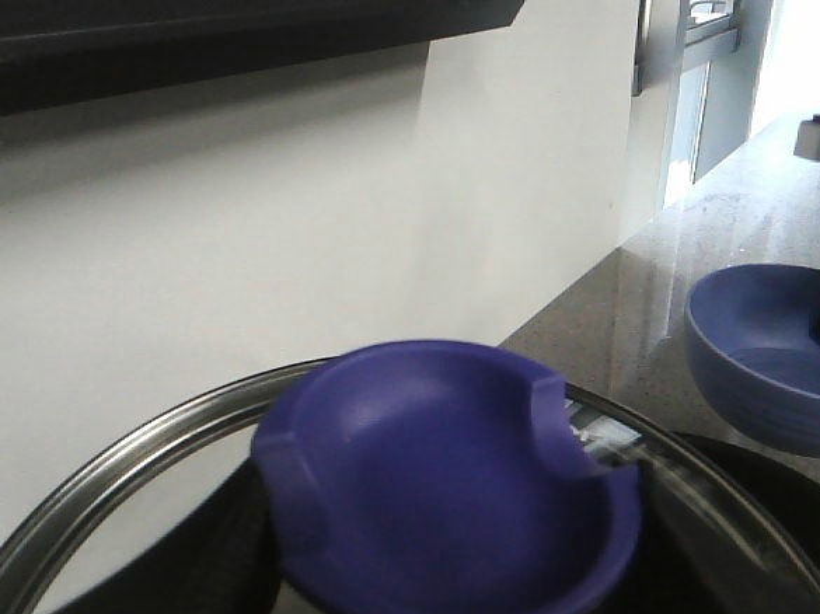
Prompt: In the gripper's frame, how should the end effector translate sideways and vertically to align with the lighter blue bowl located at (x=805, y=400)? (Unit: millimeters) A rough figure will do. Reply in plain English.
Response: The gripper should go 181 millimetres right and 93 millimetres down.

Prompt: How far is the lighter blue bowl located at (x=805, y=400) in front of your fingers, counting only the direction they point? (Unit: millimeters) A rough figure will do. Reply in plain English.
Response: Around 211 millimetres forward.

